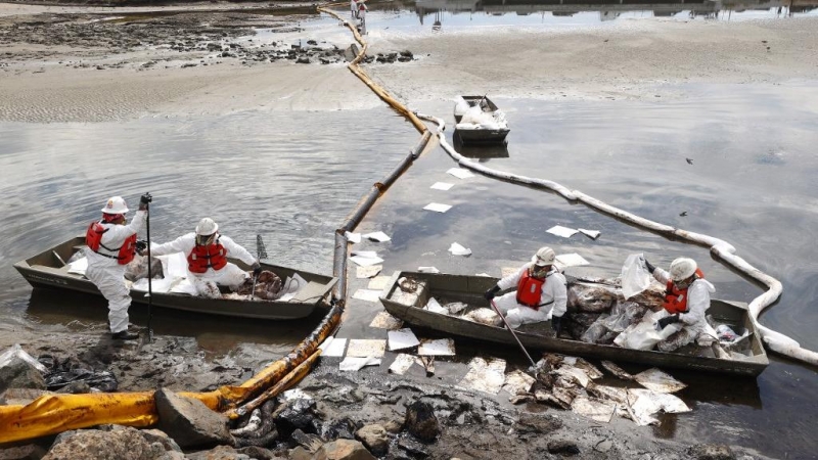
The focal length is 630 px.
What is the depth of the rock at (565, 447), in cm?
785.9
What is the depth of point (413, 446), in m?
7.832
